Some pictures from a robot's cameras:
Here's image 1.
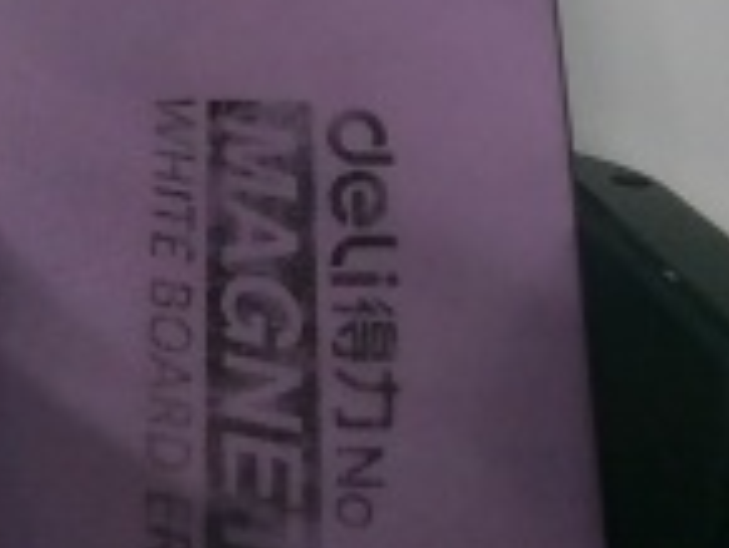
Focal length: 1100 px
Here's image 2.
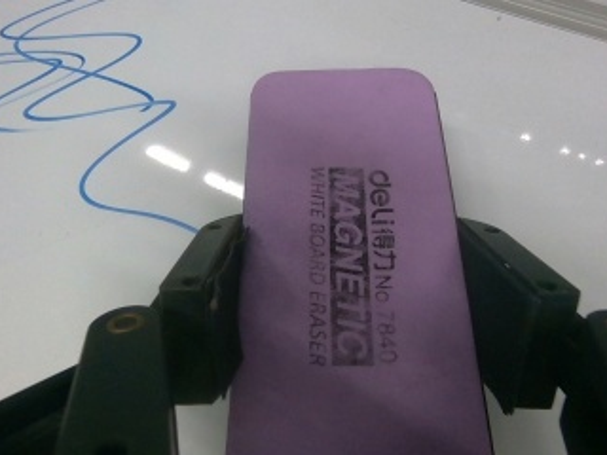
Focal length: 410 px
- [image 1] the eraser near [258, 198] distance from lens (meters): 0.08
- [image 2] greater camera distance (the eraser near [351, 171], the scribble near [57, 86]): scribble
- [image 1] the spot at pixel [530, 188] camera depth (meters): 0.08
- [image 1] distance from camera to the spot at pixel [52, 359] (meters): 0.08
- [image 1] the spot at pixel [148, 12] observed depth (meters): 0.08
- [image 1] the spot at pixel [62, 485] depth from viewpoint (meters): 0.08
